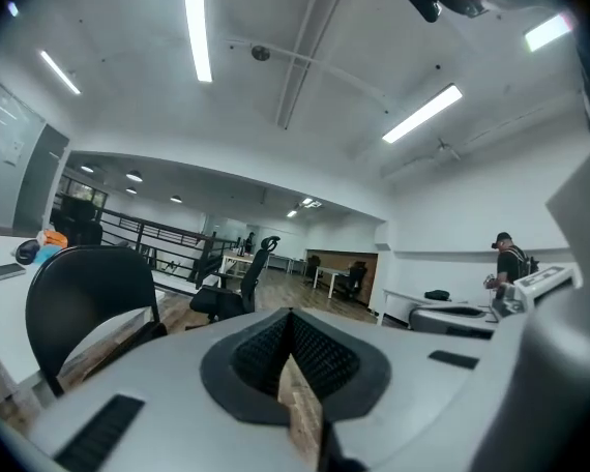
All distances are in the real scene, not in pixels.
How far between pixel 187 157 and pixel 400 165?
4329 mm

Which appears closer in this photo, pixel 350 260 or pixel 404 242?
pixel 404 242

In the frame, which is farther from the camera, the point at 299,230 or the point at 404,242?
the point at 299,230

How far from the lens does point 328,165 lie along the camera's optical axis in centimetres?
308.4

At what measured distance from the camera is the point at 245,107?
2.472 meters

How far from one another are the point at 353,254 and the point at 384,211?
5.609 feet

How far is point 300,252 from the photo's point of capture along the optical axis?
584.7cm

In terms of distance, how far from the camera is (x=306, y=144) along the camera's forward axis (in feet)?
9.776

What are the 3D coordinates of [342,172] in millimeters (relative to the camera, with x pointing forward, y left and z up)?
(3160, -1025, 1370)

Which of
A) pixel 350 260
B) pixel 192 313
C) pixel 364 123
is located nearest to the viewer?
pixel 192 313

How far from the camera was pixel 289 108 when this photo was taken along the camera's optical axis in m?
2.305

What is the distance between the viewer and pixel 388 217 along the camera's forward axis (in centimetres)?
341.6

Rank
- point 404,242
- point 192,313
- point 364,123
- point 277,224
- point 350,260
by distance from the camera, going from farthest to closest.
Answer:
point 277,224 → point 350,260 → point 404,242 → point 364,123 → point 192,313

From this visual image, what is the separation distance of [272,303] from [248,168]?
263.4 centimetres

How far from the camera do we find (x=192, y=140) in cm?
237.5

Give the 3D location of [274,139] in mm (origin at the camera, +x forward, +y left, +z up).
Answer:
(2803, 395, 1945)

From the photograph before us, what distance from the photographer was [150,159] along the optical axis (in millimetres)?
2221

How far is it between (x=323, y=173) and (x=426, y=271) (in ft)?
9.463

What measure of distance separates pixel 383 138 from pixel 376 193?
1645 mm

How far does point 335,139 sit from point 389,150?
1165mm

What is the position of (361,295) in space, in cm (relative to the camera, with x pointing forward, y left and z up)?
(395.5, -181.0, -162.0)

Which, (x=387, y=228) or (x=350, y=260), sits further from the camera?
(x=350, y=260)

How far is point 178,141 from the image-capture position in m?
2.301
